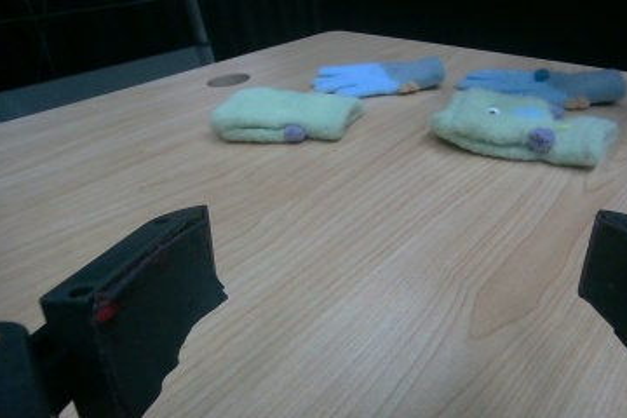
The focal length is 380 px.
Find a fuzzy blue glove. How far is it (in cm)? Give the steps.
Pixel: (368, 79)
Edges: (312, 84), (442, 72)
Span in pixels = √((442 − 312)² + (84 − 72)²) = 131 px
Real span ≈ 13.1 cm
Distance from the camera = focal length × real span ÷ span in pixels = 380 × 13.1 ÷ 131 = 38.0 cm
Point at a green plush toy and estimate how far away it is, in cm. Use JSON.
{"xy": [498, 126], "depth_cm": 25.2}
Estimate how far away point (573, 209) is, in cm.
20.8
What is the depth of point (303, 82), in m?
0.413
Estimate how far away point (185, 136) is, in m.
0.320
